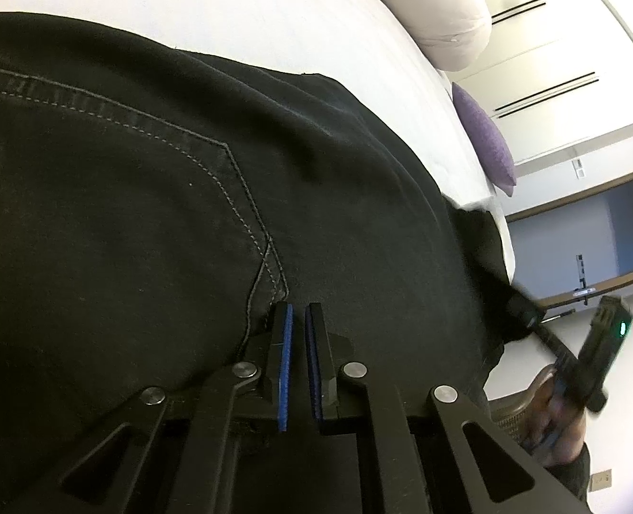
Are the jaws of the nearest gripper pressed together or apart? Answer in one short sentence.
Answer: The jaws are apart, with a narrow gap between them.
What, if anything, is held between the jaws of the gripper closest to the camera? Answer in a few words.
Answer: Nothing is between them.
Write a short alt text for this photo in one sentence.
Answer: A gripper hovers over a dark garment spread on a white bed while a person's hand holds another device nearby.
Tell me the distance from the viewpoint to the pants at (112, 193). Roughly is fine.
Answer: About 0.07 metres from the camera.
